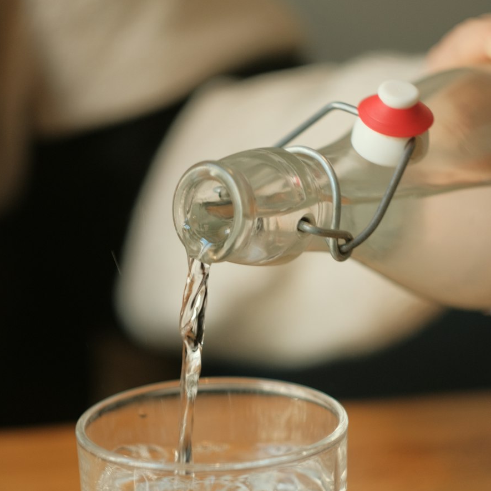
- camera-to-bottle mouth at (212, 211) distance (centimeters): 42.7
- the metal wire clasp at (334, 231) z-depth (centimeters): 42.2
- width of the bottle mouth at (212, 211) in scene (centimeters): 2.9
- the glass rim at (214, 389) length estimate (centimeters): 8.1
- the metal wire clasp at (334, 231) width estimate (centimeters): 3.3
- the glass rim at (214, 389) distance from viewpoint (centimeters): 46.3
